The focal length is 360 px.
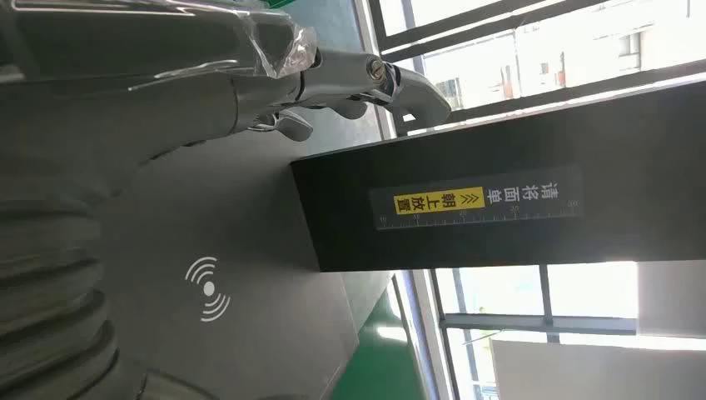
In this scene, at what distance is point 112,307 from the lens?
0.223 metres

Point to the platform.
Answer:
(250, 241)

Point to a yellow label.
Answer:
[438, 200]
